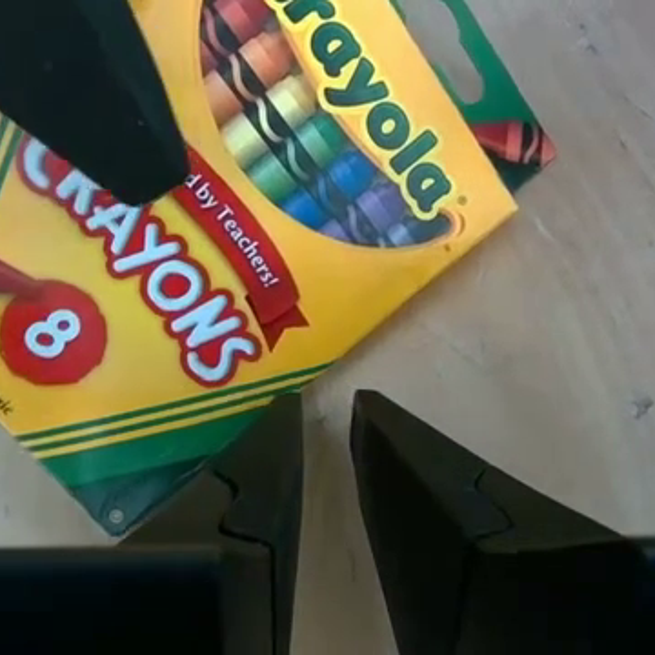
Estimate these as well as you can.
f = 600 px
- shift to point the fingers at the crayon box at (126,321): 3.8 centimetres left / 2.0 centimetres up.
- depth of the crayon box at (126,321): 10.4 centimetres.
